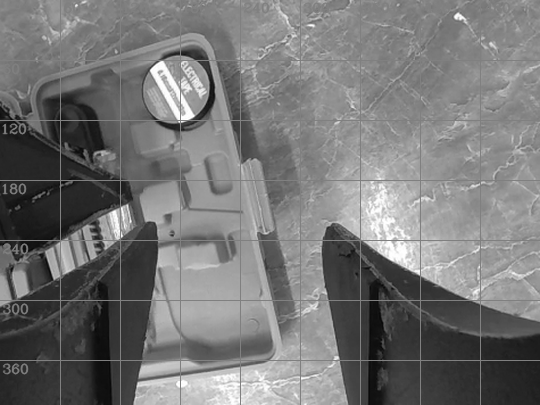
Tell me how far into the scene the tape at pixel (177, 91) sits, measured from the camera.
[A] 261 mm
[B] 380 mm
A
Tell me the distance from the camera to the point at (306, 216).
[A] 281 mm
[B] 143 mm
A
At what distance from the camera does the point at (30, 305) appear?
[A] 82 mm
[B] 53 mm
A
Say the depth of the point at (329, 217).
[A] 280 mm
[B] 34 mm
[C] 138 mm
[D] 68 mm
A
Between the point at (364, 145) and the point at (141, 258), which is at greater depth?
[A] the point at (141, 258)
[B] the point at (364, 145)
B
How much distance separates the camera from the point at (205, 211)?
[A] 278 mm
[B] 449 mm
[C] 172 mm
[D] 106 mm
A
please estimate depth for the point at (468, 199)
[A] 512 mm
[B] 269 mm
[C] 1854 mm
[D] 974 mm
B
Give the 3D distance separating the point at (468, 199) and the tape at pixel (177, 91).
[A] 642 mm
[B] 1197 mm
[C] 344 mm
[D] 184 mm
D
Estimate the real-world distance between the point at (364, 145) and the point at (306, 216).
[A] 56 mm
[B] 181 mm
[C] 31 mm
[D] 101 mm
A
